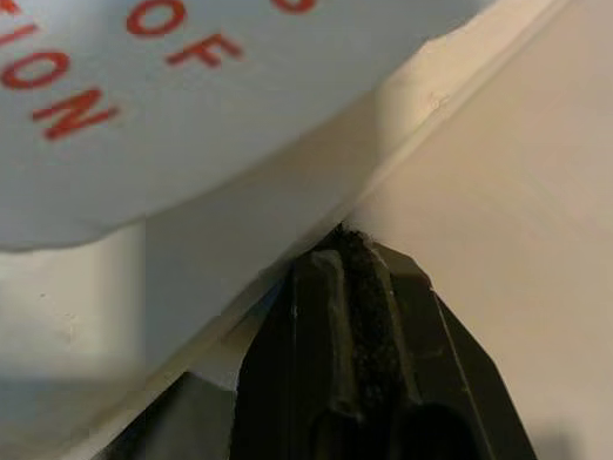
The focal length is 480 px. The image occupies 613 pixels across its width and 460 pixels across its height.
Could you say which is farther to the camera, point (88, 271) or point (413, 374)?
point (88, 271)

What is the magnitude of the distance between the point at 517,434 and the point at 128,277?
0.065 m

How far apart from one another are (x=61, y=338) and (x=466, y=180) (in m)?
0.084

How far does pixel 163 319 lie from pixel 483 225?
0.067 m

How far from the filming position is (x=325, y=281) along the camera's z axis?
0.229ft

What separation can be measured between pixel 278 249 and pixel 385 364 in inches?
1.24

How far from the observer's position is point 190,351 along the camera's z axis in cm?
9.0

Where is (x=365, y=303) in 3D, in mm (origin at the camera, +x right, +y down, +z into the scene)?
(9, 11, 72)

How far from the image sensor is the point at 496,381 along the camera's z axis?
0.211ft

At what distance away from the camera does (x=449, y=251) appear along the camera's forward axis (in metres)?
0.100

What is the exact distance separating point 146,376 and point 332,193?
0.048 metres

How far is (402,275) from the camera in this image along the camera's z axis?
8.2 cm

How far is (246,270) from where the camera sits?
87mm

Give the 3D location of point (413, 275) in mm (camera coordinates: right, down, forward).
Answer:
(20, 8, 87)

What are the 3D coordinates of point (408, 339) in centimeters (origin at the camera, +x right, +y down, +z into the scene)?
(1.4, 1.5, 6.7)

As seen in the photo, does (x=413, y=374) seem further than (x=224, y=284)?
No

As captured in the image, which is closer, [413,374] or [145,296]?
[413,374]

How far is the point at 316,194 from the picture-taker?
0.298 ft

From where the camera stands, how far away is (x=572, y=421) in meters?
0.098

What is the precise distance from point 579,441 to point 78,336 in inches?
3.90

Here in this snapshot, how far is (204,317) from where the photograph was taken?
86mm
